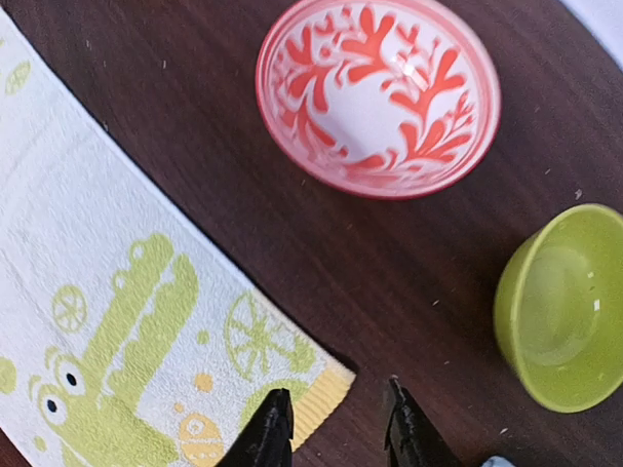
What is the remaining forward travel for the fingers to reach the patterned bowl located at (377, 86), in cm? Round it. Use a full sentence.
To be level with the patterned bowl, the gripper must still advance 14 centimetres.
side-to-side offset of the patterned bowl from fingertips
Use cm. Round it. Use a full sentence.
Relative to the jaws, the side-to-side position of the patterned bowl is 2 centimetres to the right.
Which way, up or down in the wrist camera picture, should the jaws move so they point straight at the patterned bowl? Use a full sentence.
In the gripper's camera frame, the direction toward the patterned bowl is up.
